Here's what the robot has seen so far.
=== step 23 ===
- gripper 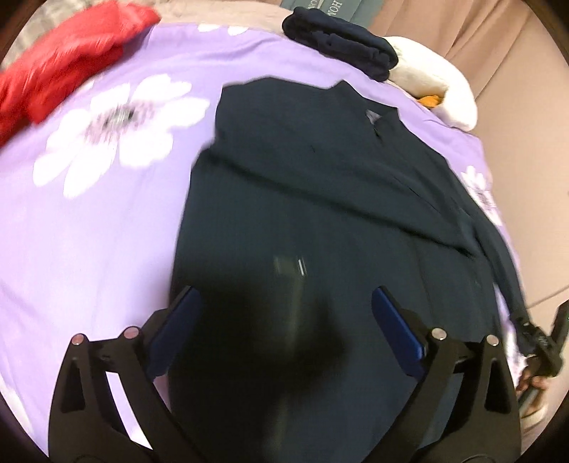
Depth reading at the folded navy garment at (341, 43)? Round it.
About 38 cm.

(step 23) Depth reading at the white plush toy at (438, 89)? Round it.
About 48 cm.

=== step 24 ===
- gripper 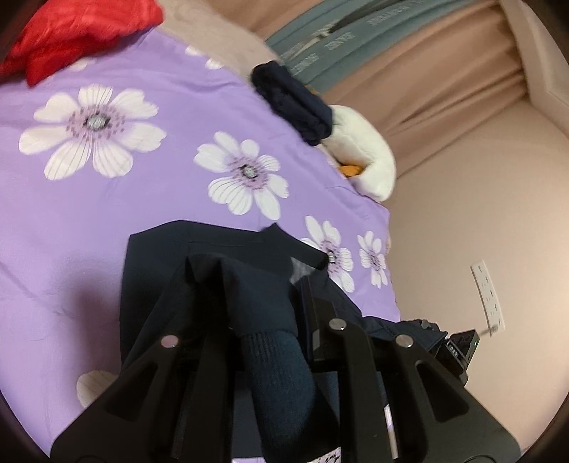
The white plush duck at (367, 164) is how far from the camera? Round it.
About 79 cm.

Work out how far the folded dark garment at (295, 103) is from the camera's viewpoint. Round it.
About 56 cm.

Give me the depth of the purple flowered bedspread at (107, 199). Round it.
About 21 cm.

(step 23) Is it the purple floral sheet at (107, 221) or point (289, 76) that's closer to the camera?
The purple floral sheet at (107, 221).

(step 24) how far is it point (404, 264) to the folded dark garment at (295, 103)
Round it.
About 115 cm.

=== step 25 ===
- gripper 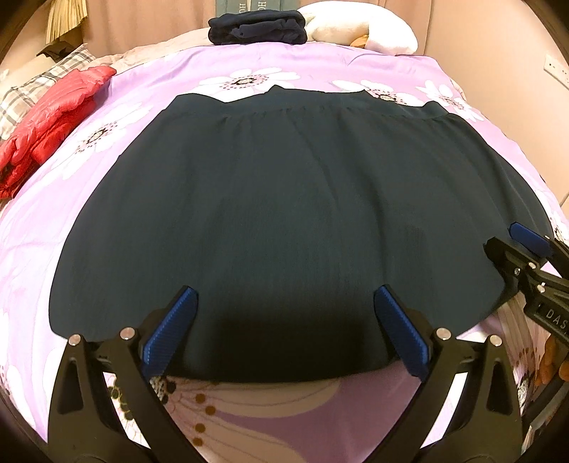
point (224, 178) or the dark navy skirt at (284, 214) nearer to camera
The dark navy skirt at (284, 214).

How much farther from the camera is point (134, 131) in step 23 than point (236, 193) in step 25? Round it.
8 cm.

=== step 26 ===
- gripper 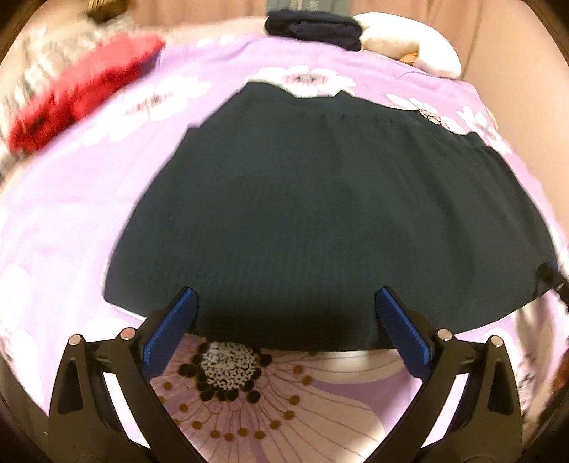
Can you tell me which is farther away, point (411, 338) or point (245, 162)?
Point (245, 162).

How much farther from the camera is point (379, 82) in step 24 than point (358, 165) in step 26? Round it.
85 cm.

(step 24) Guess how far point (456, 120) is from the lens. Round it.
About 110 cm.

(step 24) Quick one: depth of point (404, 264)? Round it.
About 122 cm.

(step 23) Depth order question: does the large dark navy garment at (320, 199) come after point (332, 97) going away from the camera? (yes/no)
No.

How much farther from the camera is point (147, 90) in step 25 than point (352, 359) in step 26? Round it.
30 cm.

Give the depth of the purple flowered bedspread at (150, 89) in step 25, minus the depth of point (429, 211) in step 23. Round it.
12 cm.

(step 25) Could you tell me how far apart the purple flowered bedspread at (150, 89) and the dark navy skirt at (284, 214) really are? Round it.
About 58 cm.

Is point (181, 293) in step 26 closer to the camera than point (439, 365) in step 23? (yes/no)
No.

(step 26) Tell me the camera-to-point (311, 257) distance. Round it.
About 13 cm.

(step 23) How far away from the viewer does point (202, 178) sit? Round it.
About 20 cm.

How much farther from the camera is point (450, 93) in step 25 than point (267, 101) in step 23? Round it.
19 cm.

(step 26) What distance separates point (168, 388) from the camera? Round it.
About 9 cm.

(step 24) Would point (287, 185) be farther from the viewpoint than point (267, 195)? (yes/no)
Yes.

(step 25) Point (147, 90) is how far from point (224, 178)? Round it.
About 52 cm.

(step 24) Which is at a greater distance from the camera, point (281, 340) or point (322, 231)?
Point (322, 231).

